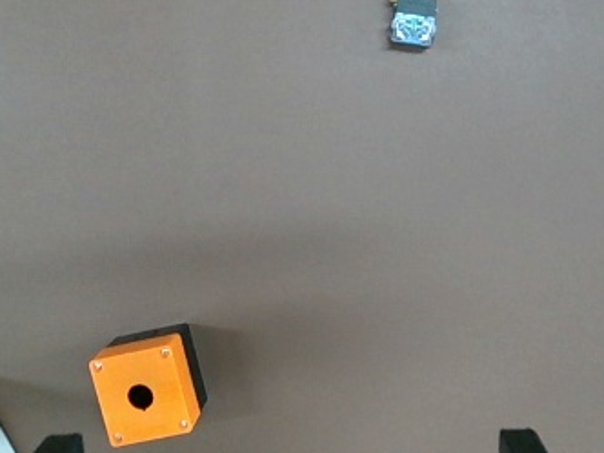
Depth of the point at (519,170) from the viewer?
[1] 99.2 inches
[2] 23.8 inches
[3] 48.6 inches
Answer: 2
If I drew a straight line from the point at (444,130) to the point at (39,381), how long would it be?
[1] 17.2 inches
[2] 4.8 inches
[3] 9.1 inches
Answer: 1
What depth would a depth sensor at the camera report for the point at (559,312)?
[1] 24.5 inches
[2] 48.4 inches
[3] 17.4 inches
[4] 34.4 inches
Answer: 1
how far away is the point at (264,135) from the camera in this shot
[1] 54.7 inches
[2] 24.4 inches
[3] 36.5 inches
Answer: 2
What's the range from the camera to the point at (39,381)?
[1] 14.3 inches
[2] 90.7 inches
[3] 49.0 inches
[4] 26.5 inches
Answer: 4
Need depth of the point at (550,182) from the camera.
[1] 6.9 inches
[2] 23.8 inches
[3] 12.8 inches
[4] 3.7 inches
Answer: 2
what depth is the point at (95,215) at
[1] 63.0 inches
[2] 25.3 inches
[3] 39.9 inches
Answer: 2
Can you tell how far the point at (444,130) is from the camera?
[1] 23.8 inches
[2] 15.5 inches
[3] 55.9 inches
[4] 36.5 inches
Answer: 1
